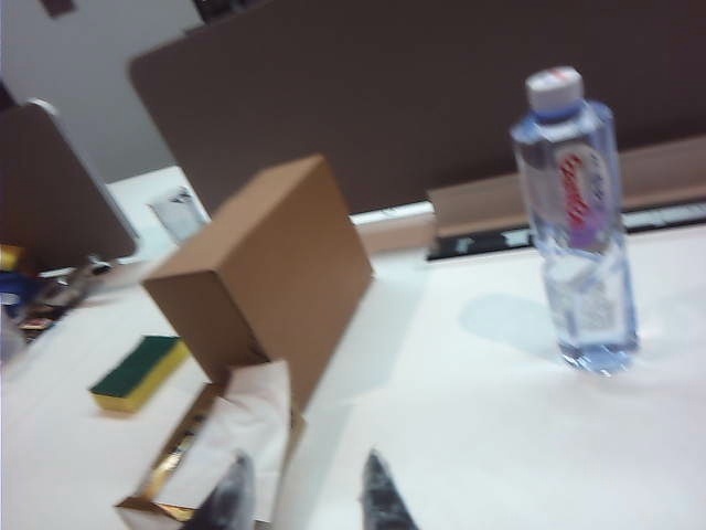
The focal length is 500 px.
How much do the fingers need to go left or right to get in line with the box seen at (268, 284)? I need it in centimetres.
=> Maybe 8.2 centimetres to the left.
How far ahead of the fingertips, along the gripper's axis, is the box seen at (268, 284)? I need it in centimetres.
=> Close to 32.3 centimetres.
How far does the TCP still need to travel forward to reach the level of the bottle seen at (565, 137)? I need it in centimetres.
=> About 25.1 centimetres along the axis.
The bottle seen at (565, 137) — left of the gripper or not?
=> no
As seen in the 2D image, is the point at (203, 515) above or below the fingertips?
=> In the 2D image, the point at (203, 515) is below the fingertips.
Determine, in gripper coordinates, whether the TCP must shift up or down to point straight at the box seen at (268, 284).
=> The gripper should go down.
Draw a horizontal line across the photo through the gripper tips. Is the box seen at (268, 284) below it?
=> No.
